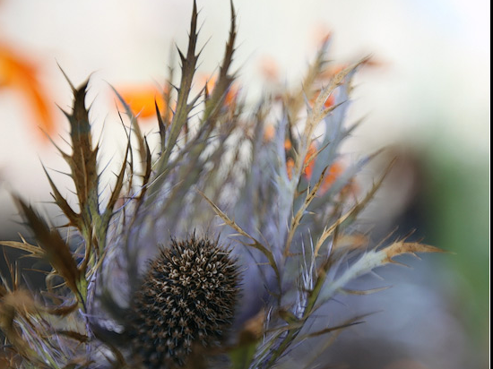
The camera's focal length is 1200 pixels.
need width of the dark spiky flower center
Answer in meters. Answer: 0.023 m
The dark spiky flower center length in meters? Answer: 0.033 m
I'd like to know the distance between the sea holly flower at [191, 285] and the dark spiky flower center at [183, 302]. Answer in meters. Answer: 0.004 m
What's the depth to the sea holly flower at [191, 285] in meters? Answer: 0.279 m
